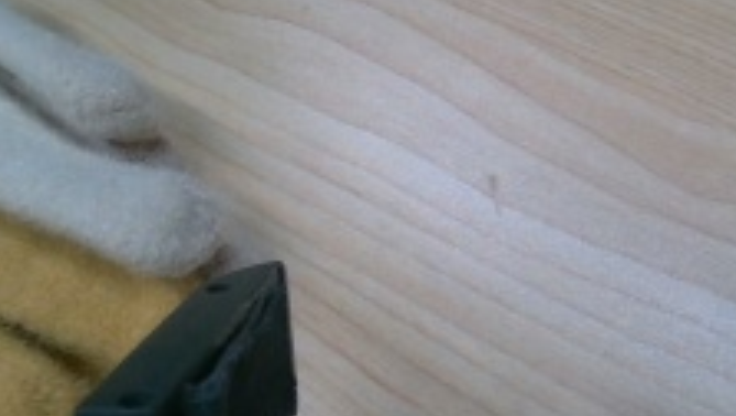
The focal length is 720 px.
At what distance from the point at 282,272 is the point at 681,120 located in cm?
10.1

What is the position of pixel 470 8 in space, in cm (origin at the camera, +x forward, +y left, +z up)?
(18.3, -2.6, 5.1)

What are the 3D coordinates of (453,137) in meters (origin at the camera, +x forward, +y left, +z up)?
(0.163, -0.020, 0.016)

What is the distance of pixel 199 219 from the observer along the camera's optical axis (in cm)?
13.4

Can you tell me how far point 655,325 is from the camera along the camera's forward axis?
5.10 inches

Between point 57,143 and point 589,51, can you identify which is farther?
point 589,51

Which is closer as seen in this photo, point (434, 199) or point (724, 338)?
point (724, 338)

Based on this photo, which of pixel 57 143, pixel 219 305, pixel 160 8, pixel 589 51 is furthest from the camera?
pixel 160 8

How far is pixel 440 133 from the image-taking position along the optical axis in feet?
0.541

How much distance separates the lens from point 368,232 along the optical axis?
0.155 meters

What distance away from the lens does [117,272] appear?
13.5cm

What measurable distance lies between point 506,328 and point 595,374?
0.063 ft

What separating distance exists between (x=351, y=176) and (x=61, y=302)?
0.063m

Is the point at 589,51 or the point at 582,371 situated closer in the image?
the point at 582,371

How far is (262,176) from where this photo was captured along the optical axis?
17.0 centimetres

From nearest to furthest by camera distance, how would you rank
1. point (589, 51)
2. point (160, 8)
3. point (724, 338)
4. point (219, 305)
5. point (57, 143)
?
point (219, 305) < point (724, 338) < point (57, 143) < point (589, 51) < point (160, 8)

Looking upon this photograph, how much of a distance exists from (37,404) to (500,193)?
3.67 inches

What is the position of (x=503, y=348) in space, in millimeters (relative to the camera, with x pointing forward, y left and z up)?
(135, -26, -27)

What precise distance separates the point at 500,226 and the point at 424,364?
0.033 meters

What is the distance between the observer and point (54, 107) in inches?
5.96

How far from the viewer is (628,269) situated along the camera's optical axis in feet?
0.448

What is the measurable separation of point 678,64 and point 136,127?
11.8 centimetres

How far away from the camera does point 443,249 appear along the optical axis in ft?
0.488
